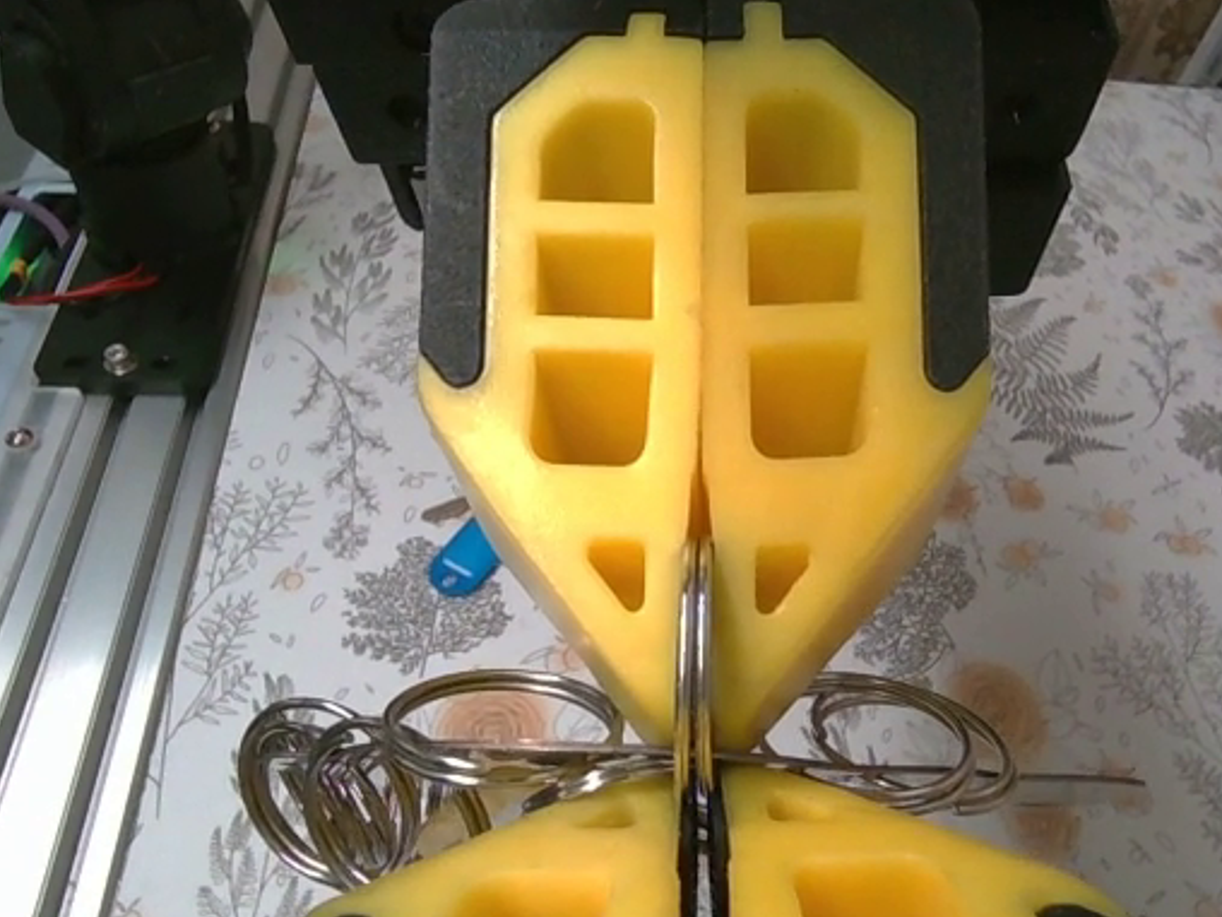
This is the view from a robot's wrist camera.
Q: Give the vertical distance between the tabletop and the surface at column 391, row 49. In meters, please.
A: 0.272 m.
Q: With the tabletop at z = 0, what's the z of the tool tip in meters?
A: 0.239 m.
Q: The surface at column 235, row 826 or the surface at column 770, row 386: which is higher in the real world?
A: The surface at column 770, row 386.
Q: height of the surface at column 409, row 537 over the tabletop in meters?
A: 0.000 m.
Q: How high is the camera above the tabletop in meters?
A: 0.333 m.
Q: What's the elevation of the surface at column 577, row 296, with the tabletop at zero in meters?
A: 0.272 m.
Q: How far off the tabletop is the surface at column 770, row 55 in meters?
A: 0.290 m.
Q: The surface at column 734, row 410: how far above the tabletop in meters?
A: 0.273 m.
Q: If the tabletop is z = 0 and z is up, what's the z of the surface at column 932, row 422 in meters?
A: 0.275 m.
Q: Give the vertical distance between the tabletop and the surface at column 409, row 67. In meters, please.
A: 0.269 m.
